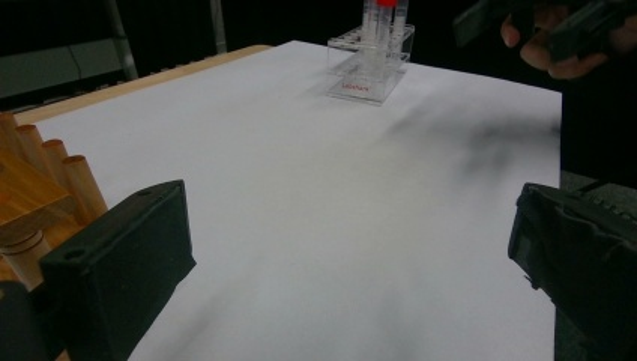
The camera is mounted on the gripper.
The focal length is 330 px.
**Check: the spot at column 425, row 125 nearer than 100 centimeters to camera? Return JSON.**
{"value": true}

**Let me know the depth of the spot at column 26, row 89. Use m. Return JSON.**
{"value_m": 1.390}

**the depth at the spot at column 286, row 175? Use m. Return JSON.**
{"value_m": 0.296}

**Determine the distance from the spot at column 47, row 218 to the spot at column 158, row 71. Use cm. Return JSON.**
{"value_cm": 250.1}

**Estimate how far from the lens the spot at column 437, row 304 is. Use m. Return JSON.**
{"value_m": 0.189}

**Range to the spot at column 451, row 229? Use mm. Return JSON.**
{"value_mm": 241}

